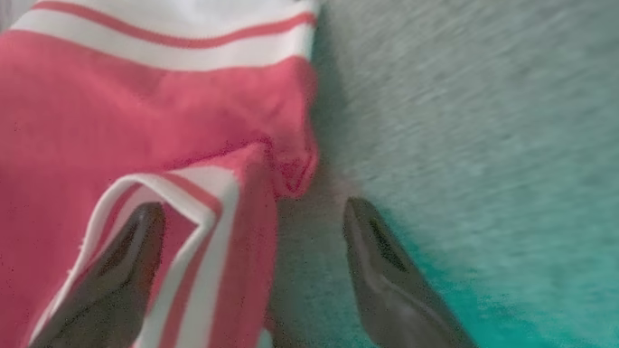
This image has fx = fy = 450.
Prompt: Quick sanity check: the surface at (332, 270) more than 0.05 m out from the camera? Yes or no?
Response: yes

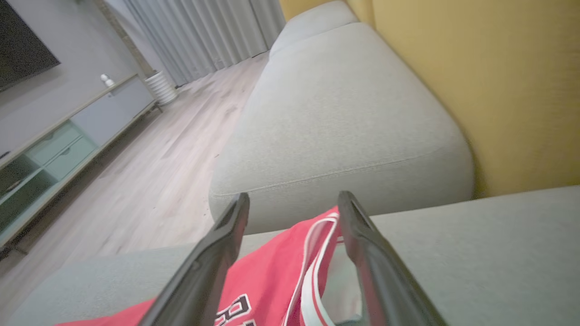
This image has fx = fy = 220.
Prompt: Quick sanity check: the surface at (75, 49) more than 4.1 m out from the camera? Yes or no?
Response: no

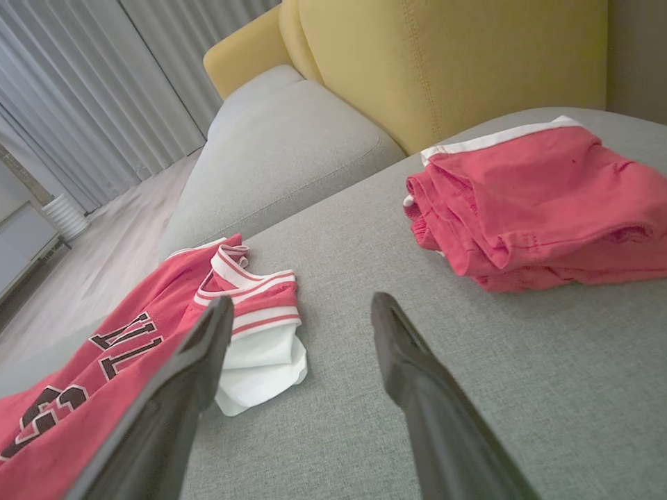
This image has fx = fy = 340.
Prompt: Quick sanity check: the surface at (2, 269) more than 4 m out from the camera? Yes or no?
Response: no

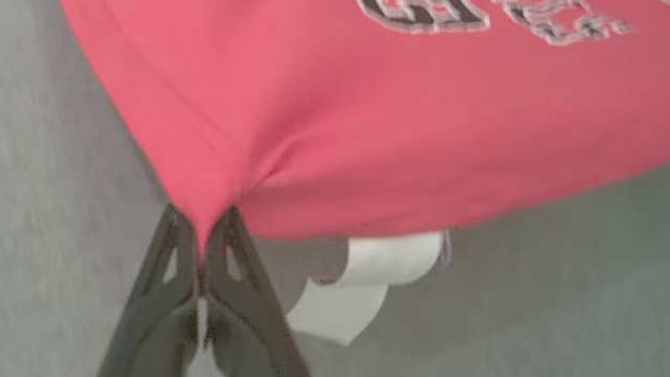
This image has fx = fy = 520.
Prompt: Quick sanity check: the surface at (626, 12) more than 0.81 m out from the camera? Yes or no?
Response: no

